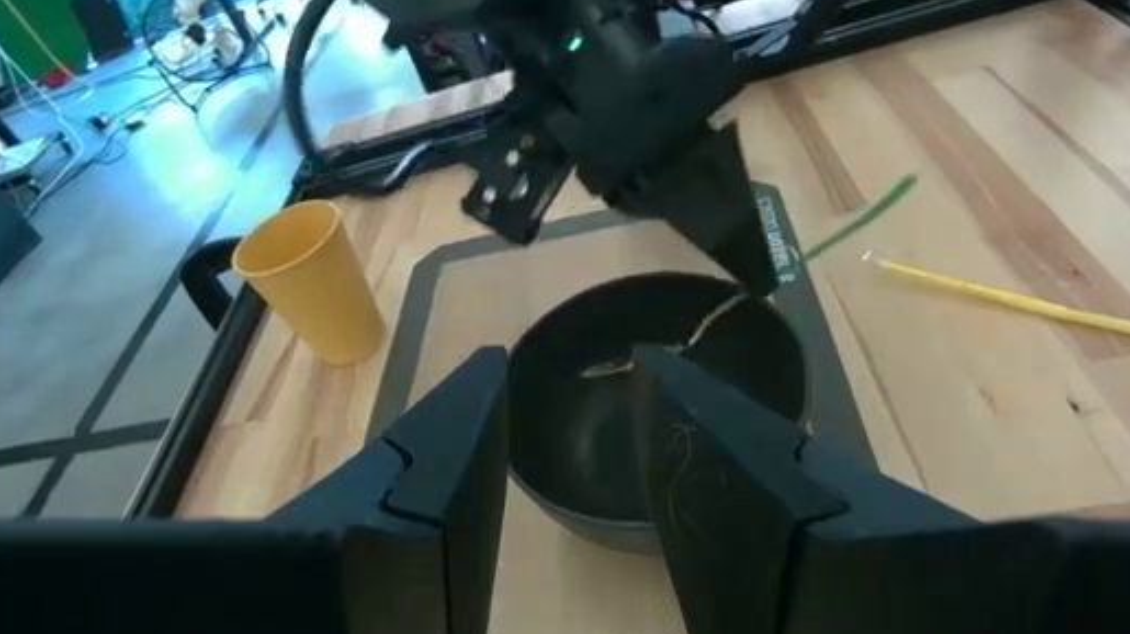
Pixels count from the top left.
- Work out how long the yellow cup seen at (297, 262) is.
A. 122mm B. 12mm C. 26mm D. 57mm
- A
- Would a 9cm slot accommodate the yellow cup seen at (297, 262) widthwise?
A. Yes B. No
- A
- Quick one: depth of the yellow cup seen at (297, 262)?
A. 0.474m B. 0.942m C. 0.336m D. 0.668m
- A
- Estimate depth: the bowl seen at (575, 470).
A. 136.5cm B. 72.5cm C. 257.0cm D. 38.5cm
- D
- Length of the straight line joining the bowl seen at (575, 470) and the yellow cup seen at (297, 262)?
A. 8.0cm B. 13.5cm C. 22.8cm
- C
